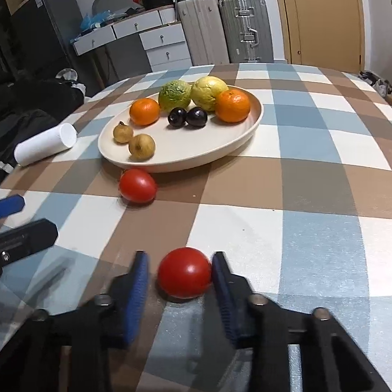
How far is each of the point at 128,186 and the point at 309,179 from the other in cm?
15.6

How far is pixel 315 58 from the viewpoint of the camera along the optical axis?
1.627 m

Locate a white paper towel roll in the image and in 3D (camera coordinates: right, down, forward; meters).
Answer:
[46,144], at (-0.239, -0.087, 0.287)

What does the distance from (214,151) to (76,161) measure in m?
0.204

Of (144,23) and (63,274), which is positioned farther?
(144,23)

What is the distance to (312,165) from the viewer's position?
0.185 meters

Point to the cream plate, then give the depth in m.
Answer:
[185, 164], 0.182 m

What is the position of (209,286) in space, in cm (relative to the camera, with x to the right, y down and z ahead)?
(0.9, 5.6, 12.8)

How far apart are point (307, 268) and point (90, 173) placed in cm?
24.2

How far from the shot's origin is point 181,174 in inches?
8.13

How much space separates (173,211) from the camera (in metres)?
0.177

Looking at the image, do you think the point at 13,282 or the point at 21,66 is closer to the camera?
the point at 13,282

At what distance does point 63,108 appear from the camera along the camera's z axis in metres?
0.633

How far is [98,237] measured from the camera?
17.1 cm

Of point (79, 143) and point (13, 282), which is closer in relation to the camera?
point (13, 282)

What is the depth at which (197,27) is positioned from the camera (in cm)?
126.7

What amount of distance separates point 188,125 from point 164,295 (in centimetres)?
20.3

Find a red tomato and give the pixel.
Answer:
(185, 273)

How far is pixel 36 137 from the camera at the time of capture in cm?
29.0

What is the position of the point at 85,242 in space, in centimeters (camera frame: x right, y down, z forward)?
(-9.6, 4.0, 17.0)
